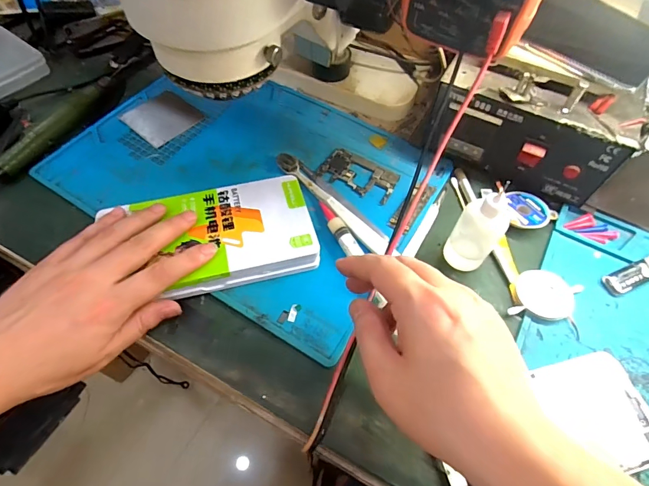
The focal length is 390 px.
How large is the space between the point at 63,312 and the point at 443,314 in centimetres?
23.9

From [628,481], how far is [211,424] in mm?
916

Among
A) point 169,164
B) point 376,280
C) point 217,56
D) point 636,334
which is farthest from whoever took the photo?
point 169,164

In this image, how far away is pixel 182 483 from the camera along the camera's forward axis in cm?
88.0

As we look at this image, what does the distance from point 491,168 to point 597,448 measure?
0.24m

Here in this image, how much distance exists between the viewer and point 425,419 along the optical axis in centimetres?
18.4

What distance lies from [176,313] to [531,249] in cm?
30.8

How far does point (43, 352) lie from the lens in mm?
241

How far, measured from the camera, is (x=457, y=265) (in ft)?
1.11

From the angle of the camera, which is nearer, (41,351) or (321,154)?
(41,351)

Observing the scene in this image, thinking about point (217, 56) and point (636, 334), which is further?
point (636, 334)

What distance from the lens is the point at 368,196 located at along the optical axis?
0.38 meters

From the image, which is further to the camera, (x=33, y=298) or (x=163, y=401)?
(x=163, y=401)

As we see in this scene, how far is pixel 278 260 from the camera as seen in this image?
316 millimetres

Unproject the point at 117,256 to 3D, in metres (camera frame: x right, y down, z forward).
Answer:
(-0.152, 0.010, 0.286)

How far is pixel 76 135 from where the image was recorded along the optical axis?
0.41 m

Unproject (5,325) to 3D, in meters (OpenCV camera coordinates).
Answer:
(-0.201, 0.052, 0.246)

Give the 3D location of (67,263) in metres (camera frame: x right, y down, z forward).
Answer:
(-0.183, 0.014, 0.277)

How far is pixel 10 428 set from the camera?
0.89m

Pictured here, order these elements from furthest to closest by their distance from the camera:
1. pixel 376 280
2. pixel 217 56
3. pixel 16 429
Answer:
pixel 16 429, pixel 217 56, pixel 376 280

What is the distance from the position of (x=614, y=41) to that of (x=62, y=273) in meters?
0.59

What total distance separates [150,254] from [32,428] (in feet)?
3.05

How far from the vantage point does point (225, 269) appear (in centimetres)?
30.4
